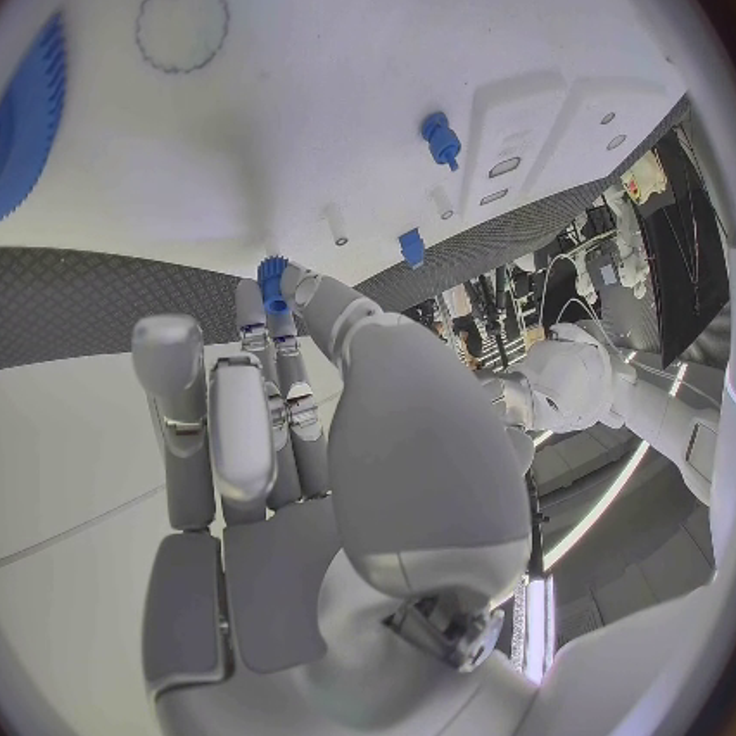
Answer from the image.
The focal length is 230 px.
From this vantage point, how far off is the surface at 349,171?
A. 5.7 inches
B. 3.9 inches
B
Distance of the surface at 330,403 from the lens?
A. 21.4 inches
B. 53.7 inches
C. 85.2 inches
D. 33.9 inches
B
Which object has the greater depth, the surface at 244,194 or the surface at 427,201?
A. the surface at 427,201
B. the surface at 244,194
A
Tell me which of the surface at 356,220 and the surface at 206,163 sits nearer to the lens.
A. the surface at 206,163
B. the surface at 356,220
A
